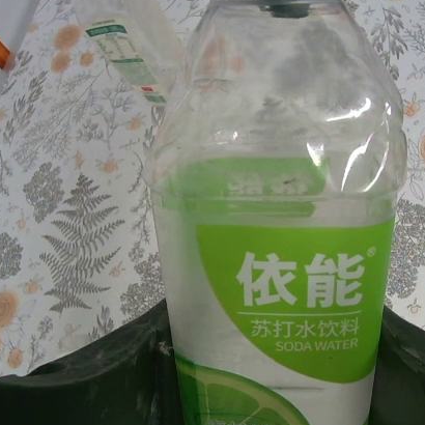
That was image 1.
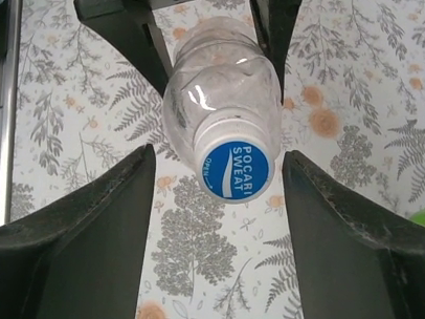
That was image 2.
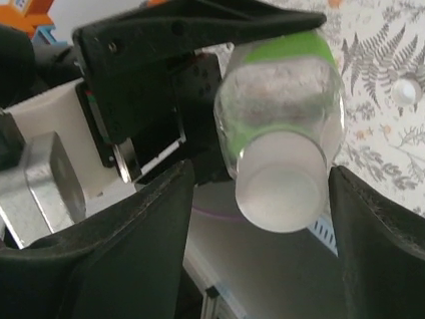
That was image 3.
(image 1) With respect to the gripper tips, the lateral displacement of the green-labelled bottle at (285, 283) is 0.002 metres to the right.
